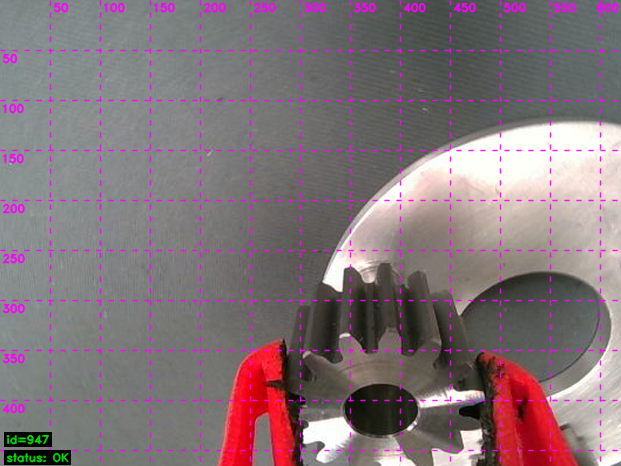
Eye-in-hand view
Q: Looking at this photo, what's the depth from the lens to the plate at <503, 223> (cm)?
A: 13.0 cm
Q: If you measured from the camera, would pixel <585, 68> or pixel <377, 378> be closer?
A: pixel <377, 378>
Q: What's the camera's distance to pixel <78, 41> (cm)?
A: 12.8 cm
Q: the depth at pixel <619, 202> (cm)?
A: 12.4 cm
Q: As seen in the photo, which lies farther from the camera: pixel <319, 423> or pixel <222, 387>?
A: pixel <222, 387>
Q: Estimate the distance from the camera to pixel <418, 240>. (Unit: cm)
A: 13.5 cm
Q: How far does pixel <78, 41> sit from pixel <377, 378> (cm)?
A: 11.8 cm
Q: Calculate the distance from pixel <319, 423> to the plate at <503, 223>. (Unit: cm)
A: 7.9 cm
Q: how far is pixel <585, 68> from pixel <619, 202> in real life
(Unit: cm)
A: 3.8 cm
